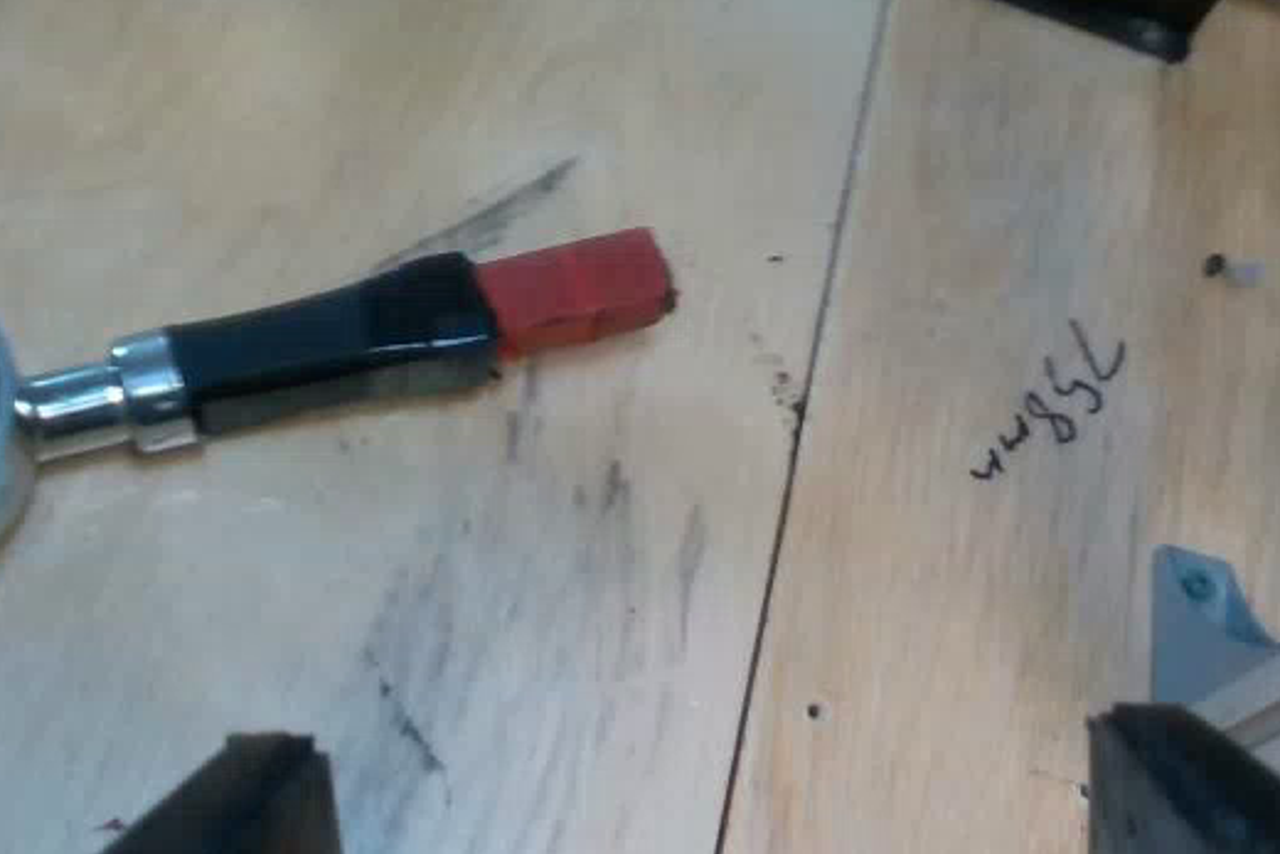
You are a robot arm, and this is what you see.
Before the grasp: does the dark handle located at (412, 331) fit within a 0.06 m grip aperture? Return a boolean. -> True
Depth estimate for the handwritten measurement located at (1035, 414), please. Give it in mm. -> 405 mm.
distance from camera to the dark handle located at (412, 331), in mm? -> 341 mm.
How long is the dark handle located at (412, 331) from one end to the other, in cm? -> 7.0 cm.
